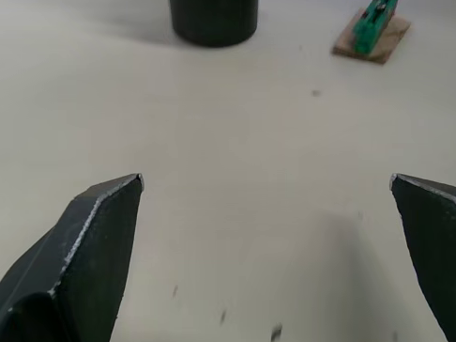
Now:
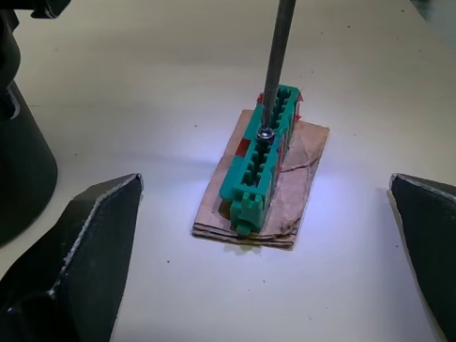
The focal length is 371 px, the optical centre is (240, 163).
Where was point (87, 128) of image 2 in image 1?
[270, 32]
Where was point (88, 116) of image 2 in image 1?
[269, 27]
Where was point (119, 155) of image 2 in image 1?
[290, 46]
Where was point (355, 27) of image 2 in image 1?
out of view
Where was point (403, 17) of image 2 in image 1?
out of view
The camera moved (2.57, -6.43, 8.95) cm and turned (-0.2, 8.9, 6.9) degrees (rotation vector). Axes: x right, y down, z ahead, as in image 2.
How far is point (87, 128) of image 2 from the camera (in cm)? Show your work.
Same point in image 1: (270, 32)
Lens distortion: small
Corrected for the turn = (270, 32) rotated by (0.2, -8.9, -6.9) degrees = (196, 31)
Disparity in x = 196 - 87 = 109 px
Pixels from centre = 196 - 240 = -44 px
Depth = (focal length * move right - pixels from centre * move ahead) / disparity = (371 * 2.57 - (-44) * 8.95) / 109 = (953.47 - (-393.8)) / 109 = 1347.27 / 109 = 12.4 cm
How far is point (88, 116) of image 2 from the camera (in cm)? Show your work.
Same point in image 1: (269, 27)
Lens distortion: small
Corrected for the turn = (269, 27) rotated by (0.2, -8.9, -6.9) degrees = (195, 26)
Disparity in x = 195 - 88 = 107 px
Pixels from centre = 195 - 240 = -45 px
Depth = (focal length * move right - pixels from centre * move ahead) / disparity = (371 * 2.57 - (-45) * 8.95) / 107 = (953.47 - (-402.75)) / 107 = 1356.22 / 107 = 12.7 cm
